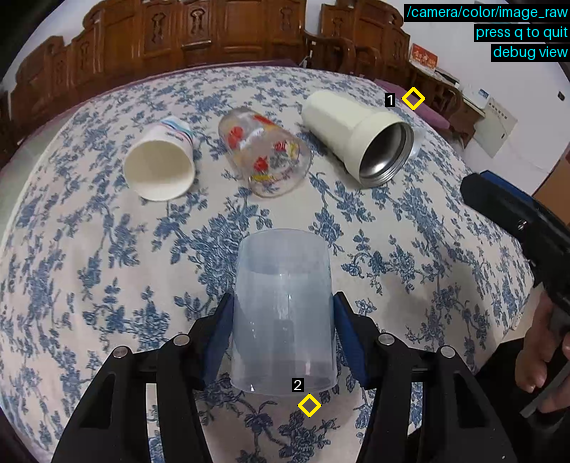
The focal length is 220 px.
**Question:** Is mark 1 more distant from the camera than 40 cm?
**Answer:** yes

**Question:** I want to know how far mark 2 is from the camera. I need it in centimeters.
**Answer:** 12 cm

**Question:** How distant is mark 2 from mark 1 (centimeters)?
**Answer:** 146 cm

